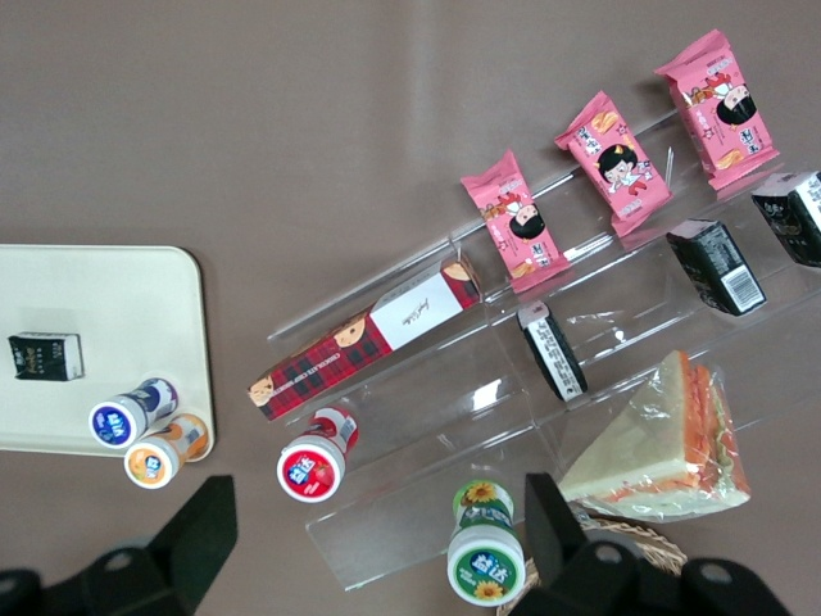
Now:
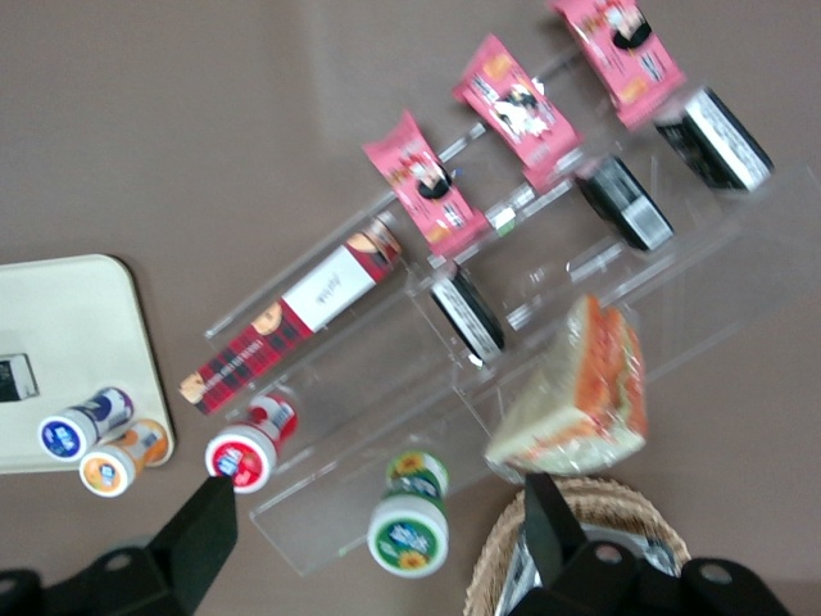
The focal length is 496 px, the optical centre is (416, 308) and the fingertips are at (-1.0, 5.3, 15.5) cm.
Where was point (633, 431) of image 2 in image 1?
[740, 491]
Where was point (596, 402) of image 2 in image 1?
[702, 457]
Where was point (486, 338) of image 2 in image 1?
[571, 378]
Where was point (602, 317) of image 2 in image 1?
[693, 373]
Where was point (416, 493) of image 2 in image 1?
[496, 523]
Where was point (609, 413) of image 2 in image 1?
[716, 470]
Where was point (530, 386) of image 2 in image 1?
[615, 431]
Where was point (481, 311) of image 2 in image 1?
[571, 352]
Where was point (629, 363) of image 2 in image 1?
[723, 422]
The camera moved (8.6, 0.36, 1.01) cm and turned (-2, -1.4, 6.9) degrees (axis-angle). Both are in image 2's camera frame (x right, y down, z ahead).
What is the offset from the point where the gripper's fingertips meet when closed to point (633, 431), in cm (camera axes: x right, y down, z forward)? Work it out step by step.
In image 1: (740, 491)
Lens distortion: small
Corrected for the turn = (740, 491) rotated by (2, 1.4, -6.9) degrees = (773, 434)
Parallax in x = 773 - 633 = 140 px
Pixels from centre = 773 - 416 = 357 px
Depth = (focal length × move right - pixels from centre × move ahead) / parallax = (496 × 8.6 - 357 × 1.01) / 140 = (4265.6 - 360.57) / 140 = 3905.03 / 140 = 27.9 cm
Right of the camera = (x - centre x) × depth / focal length = (633 - 416) × 27.9 / 496 = 12.2 cm
Down from the camera = (y - centre y) × depth / focal length = (431 - 308) × 27.9 / 496 = 6.9 cm
From the fingertips = (right, down, depth) - fingertips = (12.2, 6.9, 27.9) - (-1.0, 5.3, 15.5) = (13.2, 1.6, 12.4) cm
Would the fingertips close on that exact spot? no
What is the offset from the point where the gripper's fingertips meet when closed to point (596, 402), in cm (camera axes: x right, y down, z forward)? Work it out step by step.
In image 1: (702, 457)
Lens distortion: small
Corrected for the turn = (702, 457) rotated by (2, 1.4, -6.9) degrees = (731, 404)
Parallax in x = 731 - 596 = 135 px
Pixels from centre = 731 - 416 = 315 px
Depth = (focal length × move right - pixels from centre × move ahead) / parallax = (496 × 8.6 - 315 × 1.01) / 135 = (4265.6 - 318.15) / 135 = 3947.45 / 135 = 29.2 cm
Right of the camera = (x - centre x) × depth / focal length = (596 - 416) × 29.2 / 496 = 10.6 cm
Down from the camera = (y - centre y) × depth / focal length = (402 - 308) × 29.2 / 496 = 5.5 cm
From the fingertips = (right, down, depth) - fingertips = (10.6, 5.5, 29.2) - (-1.0, 5.3, 15.5) = (11.6, 0.2, 13.7) cm
Would the fingertips close on that exact spot? no
